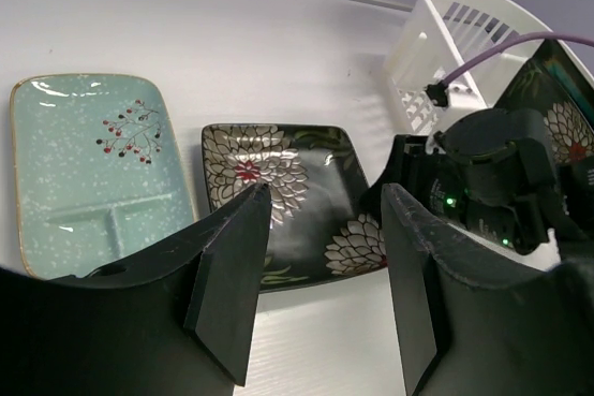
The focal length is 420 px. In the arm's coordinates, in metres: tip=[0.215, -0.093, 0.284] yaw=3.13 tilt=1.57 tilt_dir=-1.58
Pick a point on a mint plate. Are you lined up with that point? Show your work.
Mint plate: at (91, 160)
Going straight down, the gripper lands at: (191, 352)
Gap right in the picture ~ -0.125 m
Gap up in the picture ~ 0.154 m
Picture right, in the arm's axes = (cos(yaw), sin(yaw)) = (cos(3.13), sin(3.13)) = (-1.000, 0.012)
Picture up, in the arm's axes = (-sin(yaw), cos(yaw)) = (-0.012, -1.000)
Move = gap right * picture right + gap up * picture up = -0.125 * (-1.000, 0.012) + 0.154 * (-0.012, -1.000) = (0.123, -0.155) m
Goal = tip + move = (0.215, -0.093) + (0.123, -0.155) = (0.338, -0.248) m
Length of the move = sqrt(0.123**2 + (-0.155)**2) = 0.198 m
Lined up (within 0.02 m)? 0.198 >= 0.02, so no
